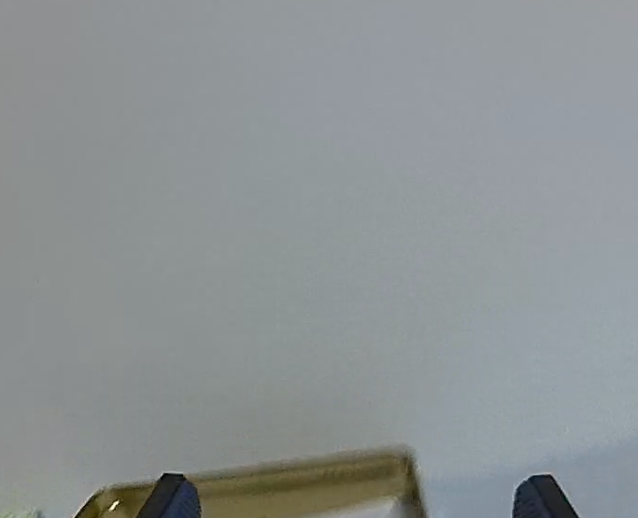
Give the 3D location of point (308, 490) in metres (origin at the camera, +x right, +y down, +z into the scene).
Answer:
(-0.007, 0.138, 0.326)

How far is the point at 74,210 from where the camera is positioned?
337 mm

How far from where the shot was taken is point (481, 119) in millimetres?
312

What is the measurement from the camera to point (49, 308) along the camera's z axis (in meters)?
0.351

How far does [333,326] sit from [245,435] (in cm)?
9.5

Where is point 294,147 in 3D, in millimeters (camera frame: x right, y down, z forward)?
(-14, -63, 323)

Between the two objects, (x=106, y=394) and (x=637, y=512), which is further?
(x=106, y=394)

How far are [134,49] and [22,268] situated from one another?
0.156 metres

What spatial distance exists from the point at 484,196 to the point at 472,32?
9.5cm

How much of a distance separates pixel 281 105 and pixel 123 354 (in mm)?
184

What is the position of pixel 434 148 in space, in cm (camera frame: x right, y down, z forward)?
(6.4, -6.3, 31.9)

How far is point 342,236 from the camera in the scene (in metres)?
0.333

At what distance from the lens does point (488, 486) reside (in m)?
0.341

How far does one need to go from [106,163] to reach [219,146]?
0.233 feet

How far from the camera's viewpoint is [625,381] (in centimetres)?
34.3

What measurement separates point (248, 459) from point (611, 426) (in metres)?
0.251

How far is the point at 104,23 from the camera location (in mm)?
309

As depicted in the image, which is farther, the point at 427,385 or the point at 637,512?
the point at 427,385

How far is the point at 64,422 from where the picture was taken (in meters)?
0.367

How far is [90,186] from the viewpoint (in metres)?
0.333
